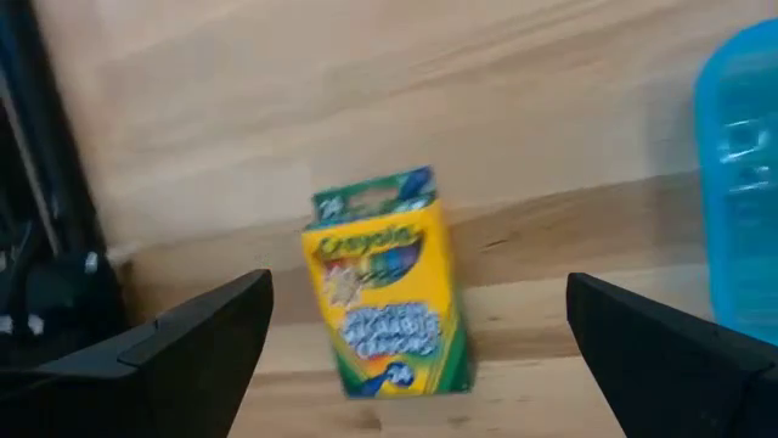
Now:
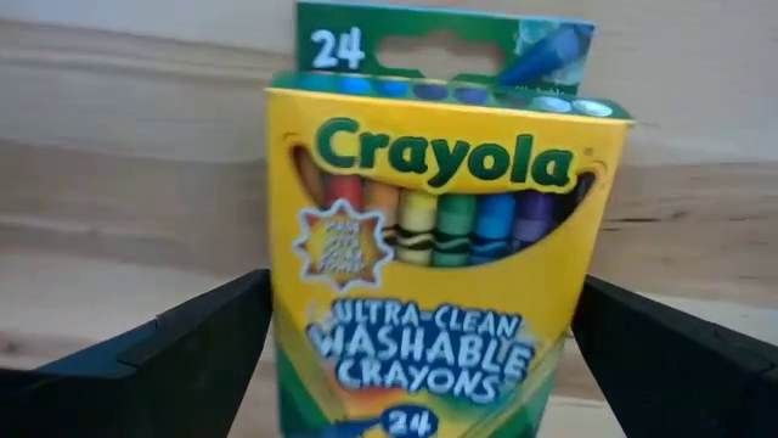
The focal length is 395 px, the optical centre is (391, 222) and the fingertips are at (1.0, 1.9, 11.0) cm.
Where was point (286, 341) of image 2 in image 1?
[332, 340]
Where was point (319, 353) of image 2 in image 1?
[346, 343]
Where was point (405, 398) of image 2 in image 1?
[391, 359]
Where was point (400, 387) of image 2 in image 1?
[387, 353]
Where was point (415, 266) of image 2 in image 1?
[370, 289]
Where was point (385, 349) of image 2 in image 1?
[372, 334]
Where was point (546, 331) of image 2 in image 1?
[440, 306]
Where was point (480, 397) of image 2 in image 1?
[422, 348]
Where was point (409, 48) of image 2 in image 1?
[360, 197]
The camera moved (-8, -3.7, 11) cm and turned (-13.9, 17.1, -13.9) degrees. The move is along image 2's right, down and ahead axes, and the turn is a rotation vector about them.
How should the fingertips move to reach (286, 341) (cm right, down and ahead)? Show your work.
Match in image 1: (332, 340)
Lens distortion: small
Corrected for the turn = (332, 340) rotated by (13.9, -17.1, 13.9) degrees = (190, 214)
Disparity in y = 214 - 341 = -127 px
Pixels from centre = 214 - 222 = -8 px
Depth = (focal length × move down - pixels from centre × move ahead) / disparity = (395 × (-3.7) - (-8) × 11) / (-127) = (-1461.5 - (-88)) / (-127) = -1373.5 / (-127) = 10.8 cm
Right of the camera = (x - centre x) × depth / focal length = (286 - 391) × 10.8 / 395 = -2.9 cm
Down from the camera = (y - centre y) × depth / focal length = (341 - 222) × 10.8 / 395 = 3.3 cm
From the fingertips = (right, down, depth) - fingertips = (-2.9, 3.3, 10.8) - (1.0, 1.9, 11.0) = (-3.9, 1.4, -0.2) cm
If I closed now, would that point be between the fingertips? maybe
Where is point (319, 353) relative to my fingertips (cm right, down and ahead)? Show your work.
Match in image 1: (346, 343)
Lens distortion: small
Corrected for the turn = (346, 343) rotated by (13.9, -17.1, 13.9) degrees = (205, 220)
Disparity in y = 220 - 353 = -133 px
Pixels from centre = 220 - 222 = -2 px
Depth = (focal length × move down - pixels from centre × move ahead) / disparity = (395 × (-3.7) - (-2) × 11) / (-133) = (-1461.5 - (-22)) / (-133) = -1439.5 / (-133) = 10.8 cm
Right of the camera = (x - centre x) × depth / focal length = (319 - 391) × 10.8 / 395 = -2.0 cm
Down from the camera = (y - centre y) × depth / focal length = (353 - 222) × 10.8 / 395 = 3.6 cm
From the fingertips = (right, down, depth) - fingertips = (-2.0, 3.6, 10.8) - (1.0, 1.9, 11.0) = (-3.0, 1.7, -0.2) cm
If I closed now, would that point be between the fingertips? maybe
